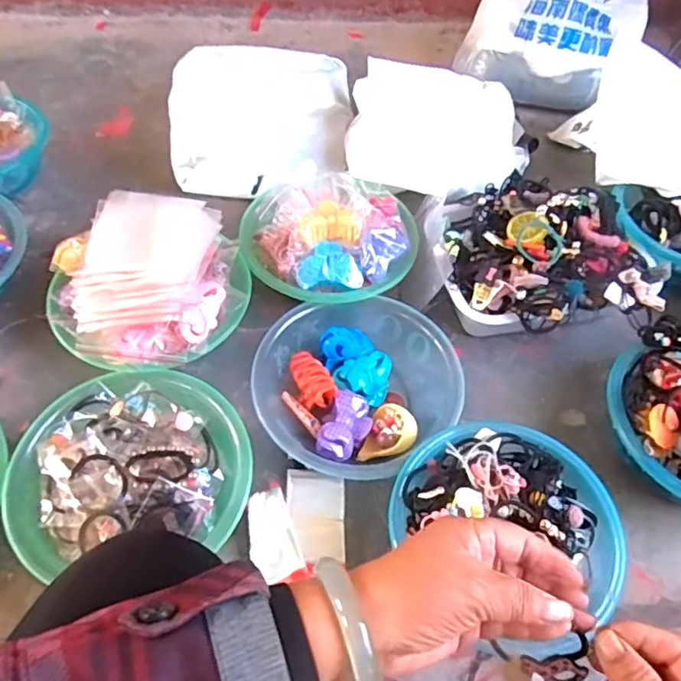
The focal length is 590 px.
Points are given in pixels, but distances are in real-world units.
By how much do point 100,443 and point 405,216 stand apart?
1.610 ft

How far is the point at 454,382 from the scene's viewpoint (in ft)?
2.239

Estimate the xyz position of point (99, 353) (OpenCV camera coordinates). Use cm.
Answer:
(-26.9, 1.5, 65.7)

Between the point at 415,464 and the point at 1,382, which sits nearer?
the point at 415,464

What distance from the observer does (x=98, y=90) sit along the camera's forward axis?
1.080 metres

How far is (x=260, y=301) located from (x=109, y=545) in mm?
428

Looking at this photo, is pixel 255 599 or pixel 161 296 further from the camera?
pixel 161 296

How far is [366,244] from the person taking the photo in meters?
0.746

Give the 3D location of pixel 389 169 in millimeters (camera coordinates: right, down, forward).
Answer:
(78, -276, 946)

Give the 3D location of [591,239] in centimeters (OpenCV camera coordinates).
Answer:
(32.0, -12.9, 75.0)

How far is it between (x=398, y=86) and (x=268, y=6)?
0.460 m

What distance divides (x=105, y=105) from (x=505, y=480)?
0.936 metres

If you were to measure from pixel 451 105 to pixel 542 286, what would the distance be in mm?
418

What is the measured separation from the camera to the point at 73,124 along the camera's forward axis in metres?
1.003

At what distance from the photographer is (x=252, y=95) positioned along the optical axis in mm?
958

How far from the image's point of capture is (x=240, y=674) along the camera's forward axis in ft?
0.891

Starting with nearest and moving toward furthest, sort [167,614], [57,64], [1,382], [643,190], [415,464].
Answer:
[167,614], [415,464], [1,382], [643,190], [57,64]

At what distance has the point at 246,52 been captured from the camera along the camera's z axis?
3.245ft

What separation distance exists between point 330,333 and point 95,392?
0.901 feet

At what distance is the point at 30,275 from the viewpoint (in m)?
0.836

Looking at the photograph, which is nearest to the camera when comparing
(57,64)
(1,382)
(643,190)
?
(1,382)

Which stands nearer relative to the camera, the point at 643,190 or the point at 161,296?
the point at 161,296

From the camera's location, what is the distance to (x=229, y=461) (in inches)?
24.51
